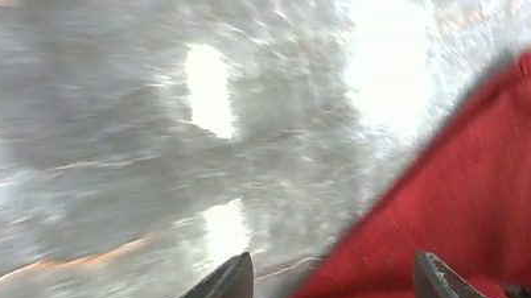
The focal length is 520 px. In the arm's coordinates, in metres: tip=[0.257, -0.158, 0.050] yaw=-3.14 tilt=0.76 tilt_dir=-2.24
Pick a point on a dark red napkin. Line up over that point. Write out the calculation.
Dark red napkin: at (495, 199)
Going straight down, the gripper lands at: (270, 222)
Gap right in the image ~ 0.113 m
Gap up in the image ~ -0.009 m (measured in the arm's xy plane; from this camera angle, the point appears above the landing spot)
Image right, in the arm's axes = (cos(yaw), sin(yaw)) = (cos(-3.14), sin(-3.14)) = (-1.000, -0.002)
Image up, in the arm's axes = (-sin(yaw), cos(yaw)) = (0.002, -1.000)
Move = gap right * image right + gap up * image up = 0.113 * (-1.000, -0.002) + (-0.009) * (0.002, -1.000) = (-0.113, 0.009) m
Goal = tip + move = (0.257, -0.158) + (-0.113, 0.009) = (0.144, -0.149) m
Length of the move = sqrt((-0.113)**2 + 0.009**2) = 0.113 m
Lined up to begin with (within 0.02 m)? 0.113 >= 0.02, so no
